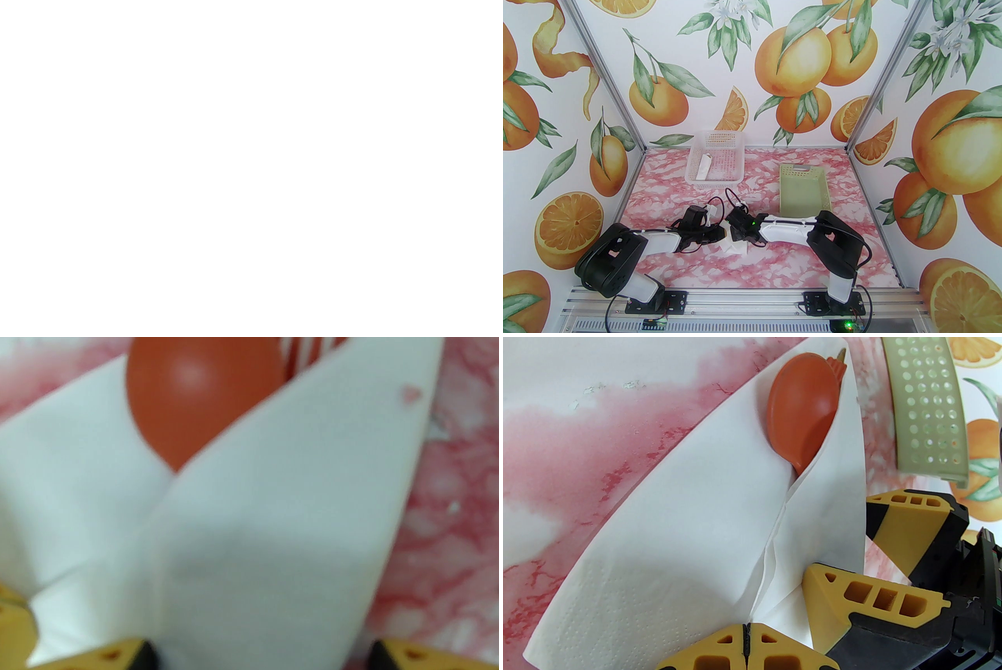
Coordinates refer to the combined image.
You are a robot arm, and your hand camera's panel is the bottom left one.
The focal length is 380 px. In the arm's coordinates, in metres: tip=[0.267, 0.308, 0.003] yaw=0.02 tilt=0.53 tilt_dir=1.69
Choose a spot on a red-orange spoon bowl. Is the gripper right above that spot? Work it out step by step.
Red-orange spoon bowl: at (202, 376)
Going straight down, the gripper lands at: (272, 665)
Error right in the picture ~ -0.013 m
Error up in the picture ~ 0.068 m
Picture right, in the arm's axes = (cos(yaw), sin(yaw)) = (cos(0.02), sin(0.02)) = (1.000, 0.020)
Picture up, in the arm's axes = (-sin(yaw), cos(yaw)) = (-0.020, 1.000)
Move = error right * picture right + error up * picture up = -0.013 * (1.000, 0.020) + 0.068 * (-0.020, 1.000) = (-0.014, 0.068) m
Target = tip + move = (0.267, 0.308) + (-0.014, 0.068) = (0.253, 0.376) m
Distance to move = sqrt((-0.014)**2 + 0.068**2) = 0.069 m
Lined up (within 0.02 m)? 0.069 >= 0.02, so no
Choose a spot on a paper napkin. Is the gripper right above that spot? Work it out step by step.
Paper napkin: at (275, 522)
Going straight down, the gripper lands at: (272, 665)
Error right in the picture ~ 0.001 m
Error up in the picture ~ 0.039 m
Picture right, in the arm's axes = (cos(yaw), sin(yaw)) = (cos(0.02), sin(0.02)) = (1.000, 0.020)
Picture up, in the arm's axes = (-sin(yaw), cos(yaw)) = (-0.020, 1.000)
Move = error right * picture right + error up * picture up = 0.001 * (1.000, 0.020) + 0.039 * (-0.020, 1.000) = (0.000, 0.039) m
Target = tip + move = (0.267, 0.308) + (0.000, 0.039) = (0.267, 0.347) m
Distance to move = sqrt(0.000**2 + 0.039**2) = 0.039 m
Lined up (within 0.02 m)? 0.039 >= 0.02, so no
